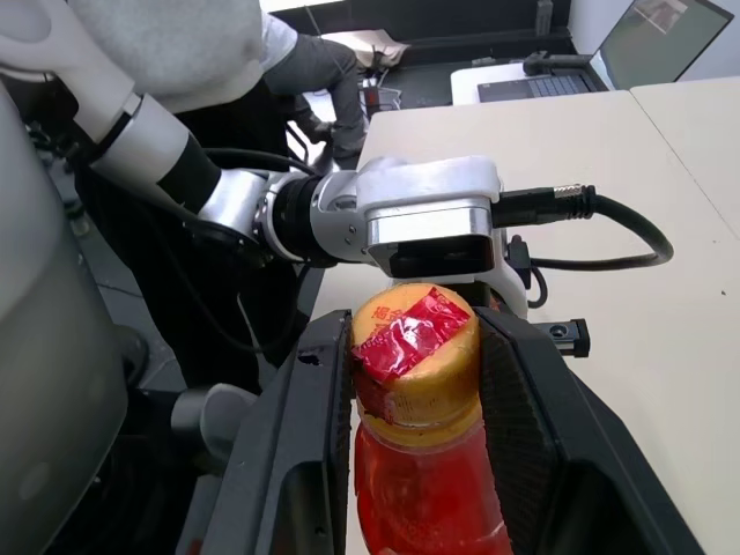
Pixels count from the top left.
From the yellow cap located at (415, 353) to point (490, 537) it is 5.5 centimeters.
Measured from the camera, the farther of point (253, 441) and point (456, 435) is point (456, 435).
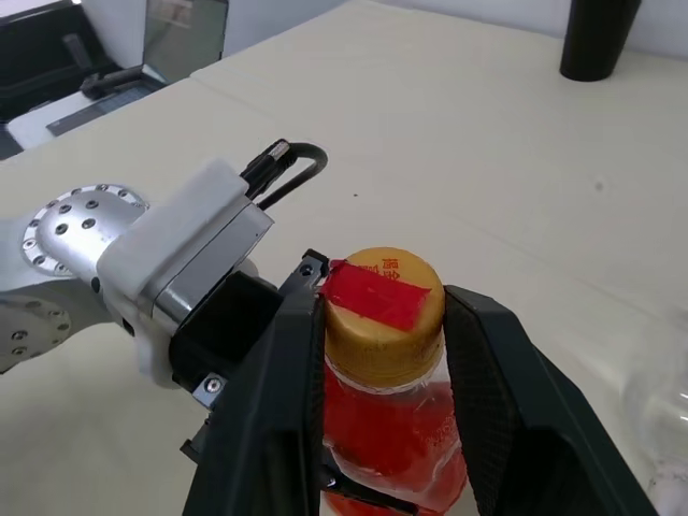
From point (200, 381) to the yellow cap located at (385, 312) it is 8.1 centimeters.
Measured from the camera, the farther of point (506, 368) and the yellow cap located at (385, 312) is the yellow cap located at (385, 312).
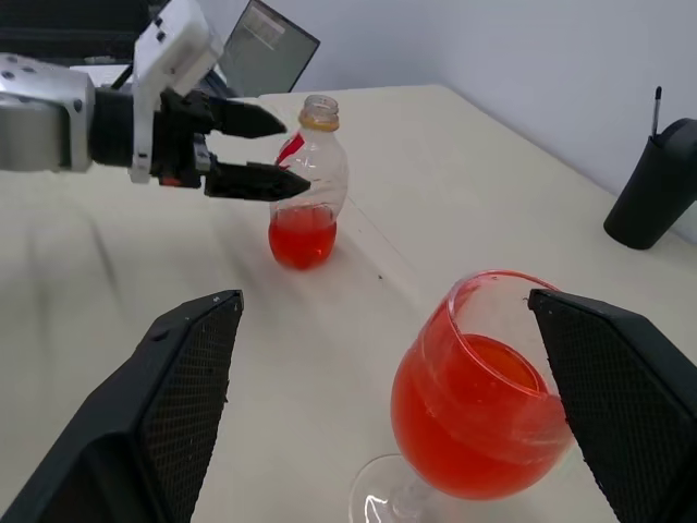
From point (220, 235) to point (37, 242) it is 15.5 centimeters.
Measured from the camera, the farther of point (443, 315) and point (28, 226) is point (28, 226).
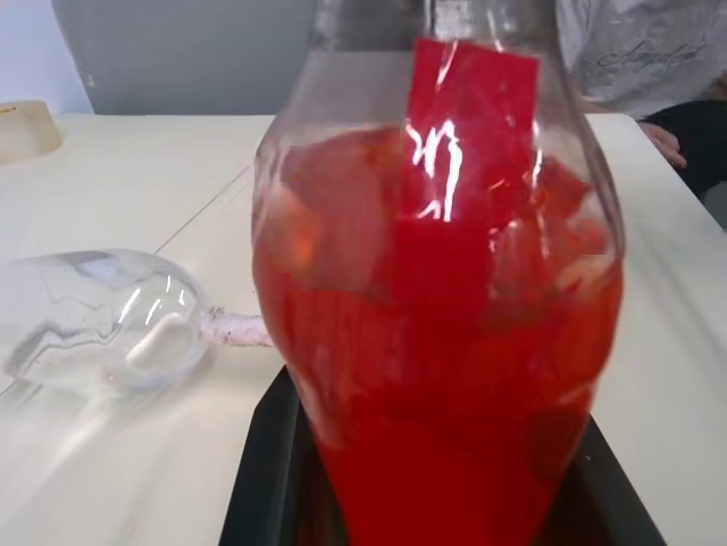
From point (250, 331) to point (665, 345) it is 20.8 centimeters.
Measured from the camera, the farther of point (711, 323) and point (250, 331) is point (711, 323).
